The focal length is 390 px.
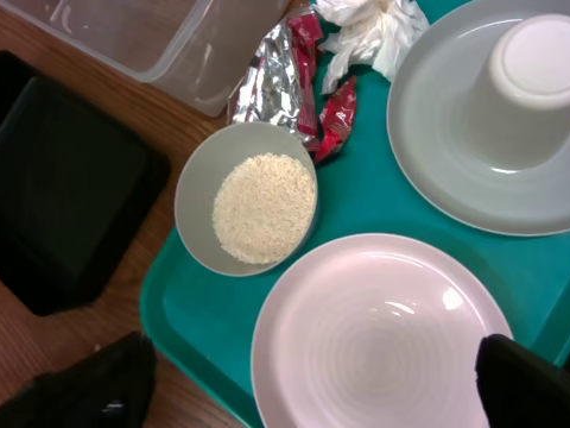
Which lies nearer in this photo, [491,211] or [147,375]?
[147,375]

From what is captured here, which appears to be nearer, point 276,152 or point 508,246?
point 508,246

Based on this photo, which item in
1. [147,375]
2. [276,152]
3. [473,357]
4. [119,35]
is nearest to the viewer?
[147,375]

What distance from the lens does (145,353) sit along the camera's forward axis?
3.70 inches

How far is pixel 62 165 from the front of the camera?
44.1cm

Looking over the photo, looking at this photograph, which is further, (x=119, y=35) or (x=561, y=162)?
(x=119, y=35)

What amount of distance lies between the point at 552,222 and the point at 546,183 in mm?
30

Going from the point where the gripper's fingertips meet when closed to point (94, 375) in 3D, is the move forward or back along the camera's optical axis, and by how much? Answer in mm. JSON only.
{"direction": "back", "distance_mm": 21}

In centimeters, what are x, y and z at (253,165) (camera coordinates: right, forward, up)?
(-2.7, 34.0, 4.2)

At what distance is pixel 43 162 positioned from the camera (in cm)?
45.3

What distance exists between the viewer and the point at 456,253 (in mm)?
276

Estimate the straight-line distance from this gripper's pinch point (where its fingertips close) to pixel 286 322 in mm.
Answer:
216

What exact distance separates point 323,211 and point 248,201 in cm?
6.5

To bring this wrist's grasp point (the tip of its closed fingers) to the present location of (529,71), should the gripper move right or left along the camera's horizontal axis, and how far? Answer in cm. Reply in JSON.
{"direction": "right", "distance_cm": 12.6}

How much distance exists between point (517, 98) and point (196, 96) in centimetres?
24.4

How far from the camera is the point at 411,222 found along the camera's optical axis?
29.2cm

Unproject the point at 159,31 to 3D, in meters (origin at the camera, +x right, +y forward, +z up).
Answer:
(-0.136, 0.429, 0.199)

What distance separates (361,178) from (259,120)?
98 mm

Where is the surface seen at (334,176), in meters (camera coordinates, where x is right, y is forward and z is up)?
(0.042, 0.322, 0.031)

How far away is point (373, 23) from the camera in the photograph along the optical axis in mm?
299

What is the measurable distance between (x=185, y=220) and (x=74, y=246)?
16.8 centimetres

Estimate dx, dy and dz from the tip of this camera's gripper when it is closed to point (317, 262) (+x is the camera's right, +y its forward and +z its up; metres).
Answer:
(0.018, 0.202, -0.003)

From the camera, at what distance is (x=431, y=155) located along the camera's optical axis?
29.3 cm

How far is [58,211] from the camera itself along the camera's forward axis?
431mm

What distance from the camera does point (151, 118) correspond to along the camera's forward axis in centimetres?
41.0

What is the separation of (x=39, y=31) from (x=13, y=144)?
0.490ft

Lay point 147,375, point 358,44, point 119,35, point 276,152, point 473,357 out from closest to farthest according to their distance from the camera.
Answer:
1. point 147,375
2. point 473,357
3. point 358,44
4. point 276,152
5. point 119,35
